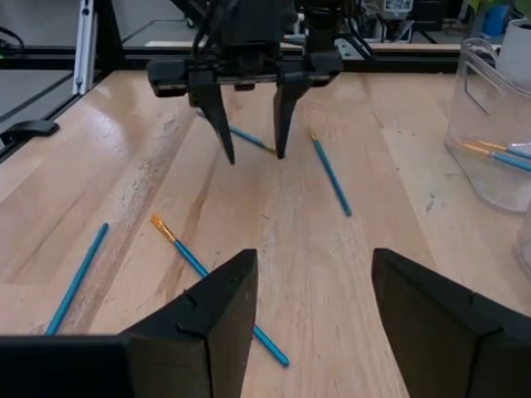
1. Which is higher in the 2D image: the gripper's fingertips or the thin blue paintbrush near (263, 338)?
the gripper's fingertips
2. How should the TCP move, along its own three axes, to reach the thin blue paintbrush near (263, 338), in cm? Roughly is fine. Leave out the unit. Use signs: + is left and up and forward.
(2, -10, 8)
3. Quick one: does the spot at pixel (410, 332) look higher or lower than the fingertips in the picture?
lower
